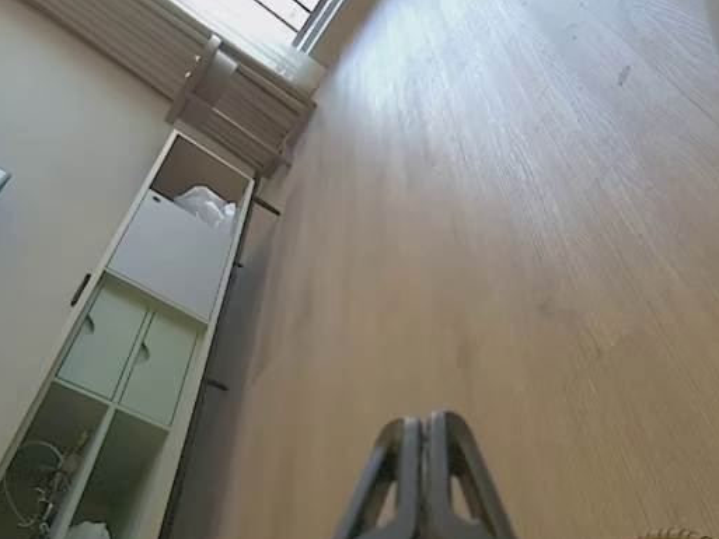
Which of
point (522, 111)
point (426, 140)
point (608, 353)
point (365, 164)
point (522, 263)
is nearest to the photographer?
point (608, 353)

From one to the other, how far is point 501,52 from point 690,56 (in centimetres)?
69.7

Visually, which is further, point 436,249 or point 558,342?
point 436,249

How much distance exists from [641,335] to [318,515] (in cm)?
71.9

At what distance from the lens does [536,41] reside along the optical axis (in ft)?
4.797

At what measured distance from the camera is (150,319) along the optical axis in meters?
1.925

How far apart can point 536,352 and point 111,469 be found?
48.50 inches

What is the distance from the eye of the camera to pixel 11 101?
276.5 cm

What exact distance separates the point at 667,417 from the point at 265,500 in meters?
1.031

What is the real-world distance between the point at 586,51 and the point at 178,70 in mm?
2533

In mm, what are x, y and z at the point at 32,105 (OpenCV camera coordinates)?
(-1246, -622, 2815)

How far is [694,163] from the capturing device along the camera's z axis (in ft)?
2.722

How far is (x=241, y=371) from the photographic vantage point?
2162 mm

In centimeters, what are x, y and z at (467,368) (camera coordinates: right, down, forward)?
(16.5, 15.4, 104.3)

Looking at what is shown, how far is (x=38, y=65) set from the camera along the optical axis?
3.052 m

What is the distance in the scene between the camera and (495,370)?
0.973 metres

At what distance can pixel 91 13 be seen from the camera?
3.264m

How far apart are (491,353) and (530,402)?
0.151 m

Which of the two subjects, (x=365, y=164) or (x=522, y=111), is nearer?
(x=522, y=111)

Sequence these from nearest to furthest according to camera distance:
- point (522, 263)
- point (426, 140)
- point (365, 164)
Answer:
1. point (522, 263)
2. point (426, 140)
3. point (365, 164)

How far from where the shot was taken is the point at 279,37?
3.539 meters

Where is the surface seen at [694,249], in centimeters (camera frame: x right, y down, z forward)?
(37.6, -2.2, 75.4)

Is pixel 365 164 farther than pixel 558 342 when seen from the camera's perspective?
Yes
